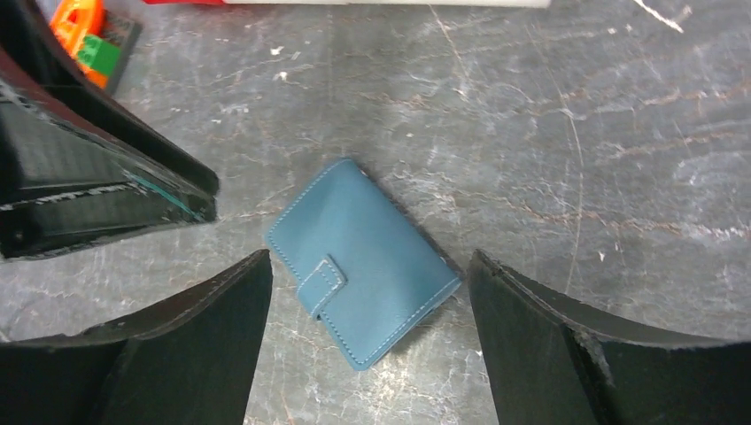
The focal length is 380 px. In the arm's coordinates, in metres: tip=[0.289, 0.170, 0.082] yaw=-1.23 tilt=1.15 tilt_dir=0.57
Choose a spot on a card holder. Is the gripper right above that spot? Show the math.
Card holder: at (374, 276)
Where the gripper would land: (421, 265)
Gap right in the picture ~ -0.025 m
Gap up in the picture ~ -0.006 m
Picture right, in the arm's axes = (cos(yaw), sin(yaw)) = (cos(-1.23), sin(-1.23)) = (0.334, -0.942)
Picture up, in the arm's axes = (-sin(yaw), cos(yaw)) = (0.942, 0.334)
Move = gap right * picture right + gap up * picture up = -0.025 * (0.334, -0.942) + (-0.006) * (0.942, 0.334) = (-0.014, 0.022) m
New position = tip + move = (0.289, 0.170) + (-0.014, 0.022) = (0.275, 0.192) m
Length of the move = sqrt((-0.014)**2 + 0.022**2) = 0.026 m
Lined up (within 0.02 m)? 0.026 >= 0.02, so no
